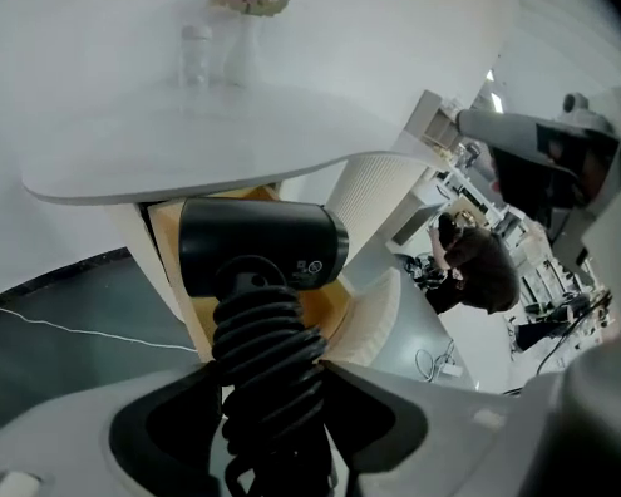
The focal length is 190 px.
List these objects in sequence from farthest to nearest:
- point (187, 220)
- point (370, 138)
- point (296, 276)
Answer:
point (370, 138), point (296, 276), point (187, 220)

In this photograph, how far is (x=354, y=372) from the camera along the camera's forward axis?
8.7 cm

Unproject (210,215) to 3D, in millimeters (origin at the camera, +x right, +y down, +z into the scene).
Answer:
(-62, -22, 109)

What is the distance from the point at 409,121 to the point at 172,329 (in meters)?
1.765

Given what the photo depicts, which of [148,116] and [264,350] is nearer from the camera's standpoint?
[264,350]

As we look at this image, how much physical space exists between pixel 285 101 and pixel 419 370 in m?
1.297

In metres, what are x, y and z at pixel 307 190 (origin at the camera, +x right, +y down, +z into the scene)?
(-0.010, -0.352, 1.135)

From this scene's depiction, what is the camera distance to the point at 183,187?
0.376 feet

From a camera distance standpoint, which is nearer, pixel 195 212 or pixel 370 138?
pixel 195 212

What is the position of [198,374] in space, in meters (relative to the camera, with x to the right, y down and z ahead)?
(-0.054, 0.063, 0.071)

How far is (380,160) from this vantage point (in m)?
0.640

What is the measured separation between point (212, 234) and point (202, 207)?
0.066 ft

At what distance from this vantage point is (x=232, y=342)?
0.081m

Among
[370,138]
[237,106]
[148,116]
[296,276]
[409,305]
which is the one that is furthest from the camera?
[409,305]

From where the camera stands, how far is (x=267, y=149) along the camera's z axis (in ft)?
0.601

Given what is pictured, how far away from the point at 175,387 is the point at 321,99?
2.482 ft

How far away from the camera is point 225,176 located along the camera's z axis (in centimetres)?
13.5

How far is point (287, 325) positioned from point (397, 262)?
1439mm

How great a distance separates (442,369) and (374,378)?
1339 millimetres

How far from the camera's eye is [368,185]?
0.721 meters

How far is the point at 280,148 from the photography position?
0.635ft

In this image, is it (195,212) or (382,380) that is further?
(195,212)

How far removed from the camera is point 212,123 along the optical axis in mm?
200
